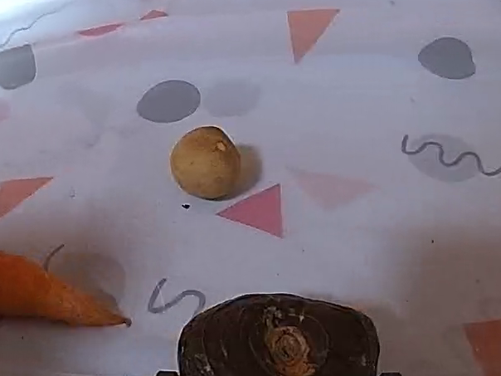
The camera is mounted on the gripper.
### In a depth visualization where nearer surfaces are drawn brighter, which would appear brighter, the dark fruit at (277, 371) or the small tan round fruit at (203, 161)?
The dark fruit.

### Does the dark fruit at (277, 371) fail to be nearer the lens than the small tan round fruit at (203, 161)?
No.

